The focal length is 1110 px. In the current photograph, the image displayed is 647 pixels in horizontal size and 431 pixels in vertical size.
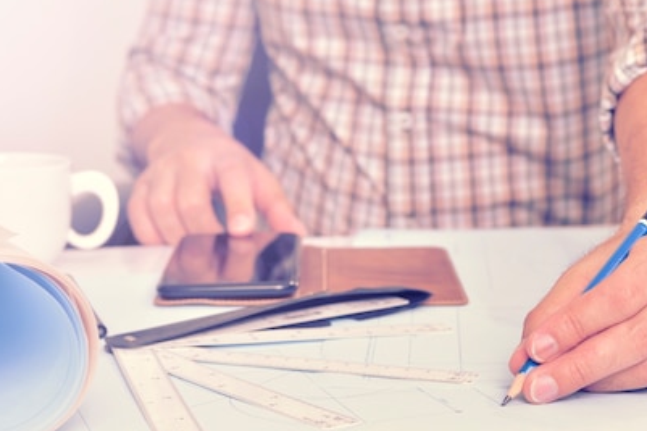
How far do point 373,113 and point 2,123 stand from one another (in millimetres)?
941

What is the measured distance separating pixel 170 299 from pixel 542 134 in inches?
23.9

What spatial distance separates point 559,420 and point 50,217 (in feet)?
1.63

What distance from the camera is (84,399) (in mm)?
585

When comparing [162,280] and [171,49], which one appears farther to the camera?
[171,49]

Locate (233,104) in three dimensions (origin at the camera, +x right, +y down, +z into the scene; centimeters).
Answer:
(-12, -14, 145)

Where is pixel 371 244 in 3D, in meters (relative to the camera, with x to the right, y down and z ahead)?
(0.04, 0.03, 0.96)

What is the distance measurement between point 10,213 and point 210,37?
592mm

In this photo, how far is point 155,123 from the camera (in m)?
1.30

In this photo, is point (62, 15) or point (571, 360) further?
point (62, 15)

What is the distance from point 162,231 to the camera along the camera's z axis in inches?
41.0

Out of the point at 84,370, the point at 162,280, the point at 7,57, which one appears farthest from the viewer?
the point at 7,57

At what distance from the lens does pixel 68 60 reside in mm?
2049

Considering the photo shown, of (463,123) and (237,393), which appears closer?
(237,393)

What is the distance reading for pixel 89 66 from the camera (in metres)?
2.07

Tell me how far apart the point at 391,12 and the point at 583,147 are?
0.89 ft

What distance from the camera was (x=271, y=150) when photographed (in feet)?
4.70

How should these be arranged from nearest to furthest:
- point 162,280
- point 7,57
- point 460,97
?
point 162,280 < point 460,97 < point 7,57

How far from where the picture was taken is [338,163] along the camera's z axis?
1348mm

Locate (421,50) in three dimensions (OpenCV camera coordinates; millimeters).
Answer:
(113, -188, 1269)

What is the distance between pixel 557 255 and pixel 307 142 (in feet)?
1.69

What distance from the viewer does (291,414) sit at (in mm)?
555

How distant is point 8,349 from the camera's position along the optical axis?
1.89 feet
